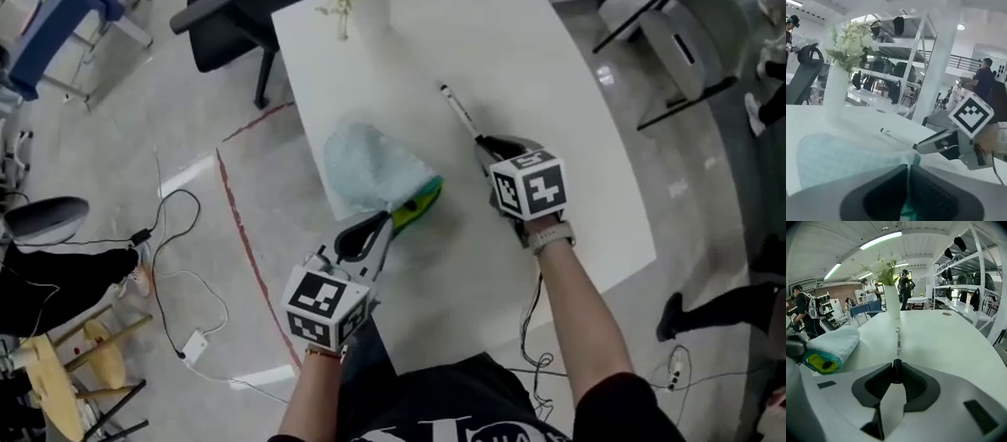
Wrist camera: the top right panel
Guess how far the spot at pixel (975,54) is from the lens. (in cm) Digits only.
559.2
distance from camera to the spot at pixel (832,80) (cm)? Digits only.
34.1
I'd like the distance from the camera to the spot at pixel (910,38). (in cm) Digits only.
189.1
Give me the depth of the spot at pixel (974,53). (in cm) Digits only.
565.2
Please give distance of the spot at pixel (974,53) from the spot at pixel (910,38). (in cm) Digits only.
617.1
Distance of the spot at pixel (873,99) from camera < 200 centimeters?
yes
